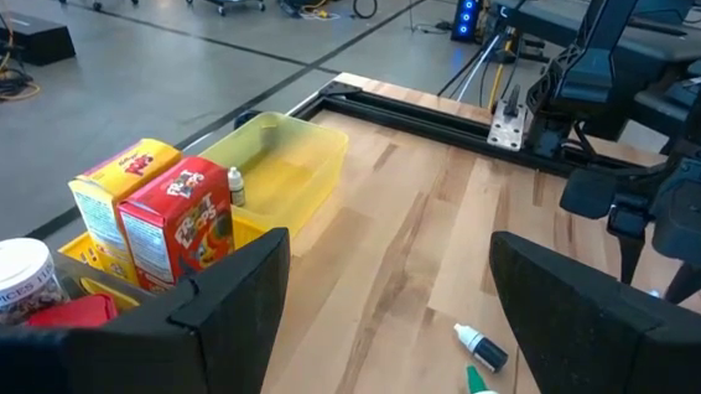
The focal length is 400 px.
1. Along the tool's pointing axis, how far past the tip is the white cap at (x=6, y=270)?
4.0 in
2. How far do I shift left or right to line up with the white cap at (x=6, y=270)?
8.4 in left
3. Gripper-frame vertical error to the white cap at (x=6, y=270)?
3.0 in down
